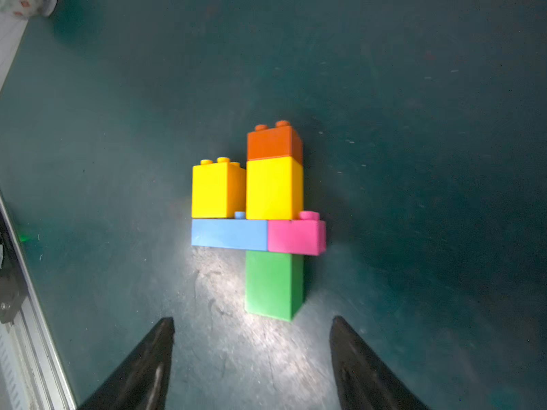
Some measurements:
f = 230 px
* **pre-approach fingertip alignment for the orange cube at pixel (x=274, y=144) (inches; positive means left and up):** (-0.8, 2.0)
* **approach-axis distance from the fingertips to the light blue bar at pixel (x=228, y=235) (inches):** 2.9
* **L/R offset from the gripper to the pink brick at pixel (x=297, y=236) (inches; positive means left):** -1.3
* **side offset from the gripper to the light blue bar at pixel (x=228, y=235) (inches; count left as positive):** 0.5
* **the green cube at pixel (x=274, y=283) distance (gripper tips) (inches):** 2.3
